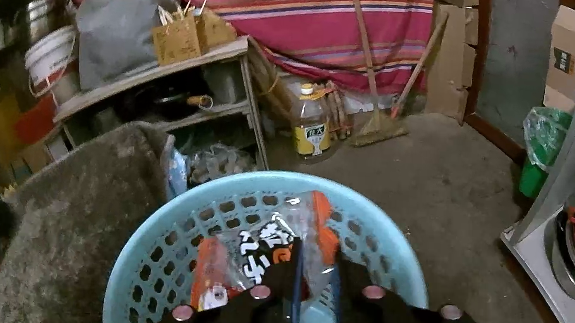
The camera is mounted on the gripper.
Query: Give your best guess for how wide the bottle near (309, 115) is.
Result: It's about 14.8 cm across.
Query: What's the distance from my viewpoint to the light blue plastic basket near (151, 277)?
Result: Estimated at 19.1 cm.
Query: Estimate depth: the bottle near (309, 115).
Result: 102.1 cm.
